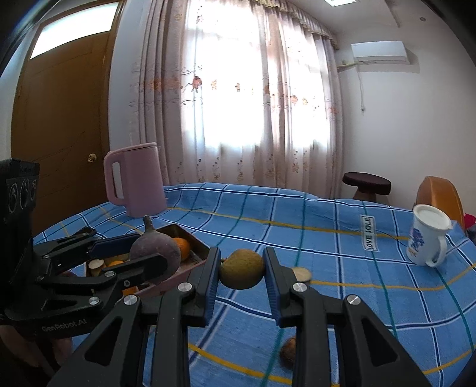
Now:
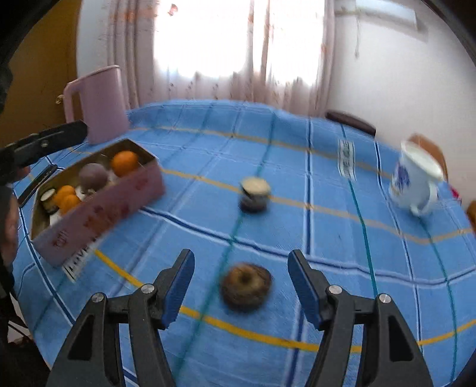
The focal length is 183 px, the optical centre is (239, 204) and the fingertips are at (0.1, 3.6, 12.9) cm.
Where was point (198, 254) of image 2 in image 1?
[257, 331]
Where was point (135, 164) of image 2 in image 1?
[188, 252]
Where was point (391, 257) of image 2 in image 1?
[410, 310]
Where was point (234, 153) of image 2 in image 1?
[274, 242]
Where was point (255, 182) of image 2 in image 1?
[300, 272]
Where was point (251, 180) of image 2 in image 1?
[296, 271]
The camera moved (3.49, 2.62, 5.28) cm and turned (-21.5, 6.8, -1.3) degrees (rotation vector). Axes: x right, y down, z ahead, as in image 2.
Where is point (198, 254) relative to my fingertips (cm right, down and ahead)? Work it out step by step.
Same point in image 1: (257, 331)
Lens distortion: too large to triangulate
Depth by eye ≈ 16.3 cm
Right of the camera ≈ -3.8 cm
Down from the camera ≈ 4.6 cm
From the fingertips = (right, down, depth) − fingertips = (-3.8, 4.6, 16.3) − (0.1, 3.6, 12.9) = (-3.9, 1.0, 3.4) cm
Between the fingers? no
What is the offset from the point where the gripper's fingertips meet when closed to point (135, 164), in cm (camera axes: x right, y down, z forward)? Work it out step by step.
Same point in image 1: (188, 252)
Lens distortion: too large to triangulate
Depth by eye ≈ 24.1 cm
Right of the camera ≈ -16.0 cm
Down from the camera ≈ -6.2 cm
From the fingertips = (right, down, depth) − fingertips = (-16.0, -6.2, 24.1) − (0.1, 3.6, 12.9) = (-16.1, -9.8, 11.2) cm
Between the fingers? no
